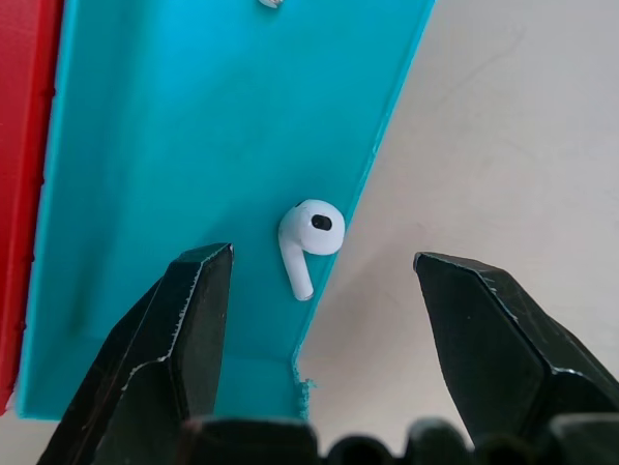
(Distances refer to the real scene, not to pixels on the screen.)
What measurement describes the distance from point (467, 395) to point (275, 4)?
0.314 ft

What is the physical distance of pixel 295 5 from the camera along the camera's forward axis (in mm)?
98

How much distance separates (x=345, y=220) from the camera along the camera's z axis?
122mm

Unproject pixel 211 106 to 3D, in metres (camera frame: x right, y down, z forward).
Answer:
(-0.025, -0.032, 0.103)

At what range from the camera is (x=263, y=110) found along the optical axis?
0.106m

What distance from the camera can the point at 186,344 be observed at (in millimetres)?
63

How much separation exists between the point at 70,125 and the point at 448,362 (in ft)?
0.309

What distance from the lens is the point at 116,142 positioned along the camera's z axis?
9.9 centimetres

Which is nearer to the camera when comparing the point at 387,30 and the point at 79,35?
the point at 79,35

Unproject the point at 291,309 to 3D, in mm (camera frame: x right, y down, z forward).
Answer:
(-6, 24, 128)

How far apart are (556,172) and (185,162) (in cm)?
11.8

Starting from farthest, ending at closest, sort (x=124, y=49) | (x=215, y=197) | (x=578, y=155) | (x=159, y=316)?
1. (x=578, y=155)
2. (x=215, y=197)
3. (x=124, y=49)
4. (x=159, y=316)

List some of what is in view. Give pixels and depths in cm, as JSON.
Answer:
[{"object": "earbud", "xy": [311, 234], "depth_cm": 11.1}]

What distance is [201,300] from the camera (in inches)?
2.82

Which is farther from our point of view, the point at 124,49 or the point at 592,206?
the point at 592,206

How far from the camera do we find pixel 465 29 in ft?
0.362

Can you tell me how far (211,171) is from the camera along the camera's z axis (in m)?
0.109

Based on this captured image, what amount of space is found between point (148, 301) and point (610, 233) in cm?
16.0
